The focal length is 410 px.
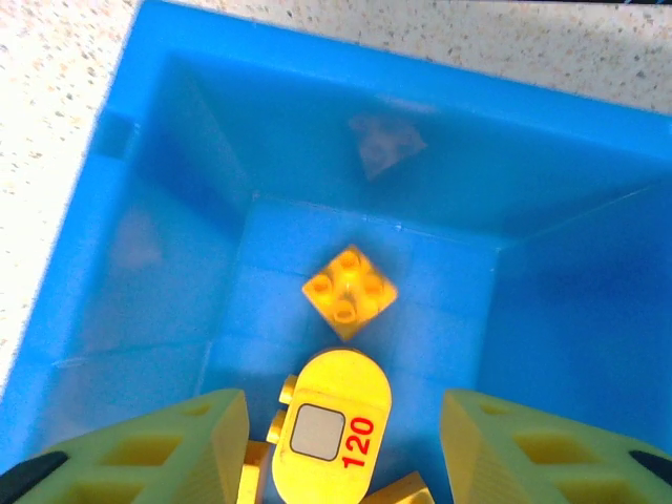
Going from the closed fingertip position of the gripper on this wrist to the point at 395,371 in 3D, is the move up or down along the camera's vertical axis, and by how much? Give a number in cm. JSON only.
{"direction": "down", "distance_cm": 1.9}

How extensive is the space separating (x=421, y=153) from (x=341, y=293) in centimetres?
8.6

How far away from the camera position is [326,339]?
0.639 ft

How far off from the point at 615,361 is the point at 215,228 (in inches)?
5.44

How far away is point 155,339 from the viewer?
5.16 inches

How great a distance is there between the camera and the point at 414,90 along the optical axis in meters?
0.100

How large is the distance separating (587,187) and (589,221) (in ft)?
0.068

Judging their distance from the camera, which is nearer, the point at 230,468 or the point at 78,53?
the point at 230,468

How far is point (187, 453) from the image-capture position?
2.49 inches

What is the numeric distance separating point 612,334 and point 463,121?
0.073 meters

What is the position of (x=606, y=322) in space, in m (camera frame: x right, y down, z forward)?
(0.078, 0.019, 0.118)

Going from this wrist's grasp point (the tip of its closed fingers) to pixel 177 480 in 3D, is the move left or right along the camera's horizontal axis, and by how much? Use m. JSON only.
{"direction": "left", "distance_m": 0.024}

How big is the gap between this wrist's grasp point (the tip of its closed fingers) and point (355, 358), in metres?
0.071

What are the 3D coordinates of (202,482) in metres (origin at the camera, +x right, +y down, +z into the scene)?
(-0.022, 0.036, 0.066)

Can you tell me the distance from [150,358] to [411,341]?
0.378ft

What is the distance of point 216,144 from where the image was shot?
136 millimetres

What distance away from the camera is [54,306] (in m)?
0.089

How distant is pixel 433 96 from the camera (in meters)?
0.100

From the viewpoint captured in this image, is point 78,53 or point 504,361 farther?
point 78,53

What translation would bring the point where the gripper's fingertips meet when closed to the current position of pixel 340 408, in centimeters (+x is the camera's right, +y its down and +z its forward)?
(0.0, 2.5, 6.7)

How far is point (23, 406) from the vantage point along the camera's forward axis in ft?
0.280

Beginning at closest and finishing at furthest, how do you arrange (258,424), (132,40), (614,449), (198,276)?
(614,449) < (132,40) < (198,276) < (258,424)

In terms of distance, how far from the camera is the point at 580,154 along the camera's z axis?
104mm

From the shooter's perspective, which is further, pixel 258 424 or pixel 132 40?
pixel 258 424

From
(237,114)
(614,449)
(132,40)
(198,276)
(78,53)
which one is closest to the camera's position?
(614,449)

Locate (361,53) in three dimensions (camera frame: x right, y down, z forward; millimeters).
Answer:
(6, -50, 100)

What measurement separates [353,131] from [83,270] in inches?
3.08
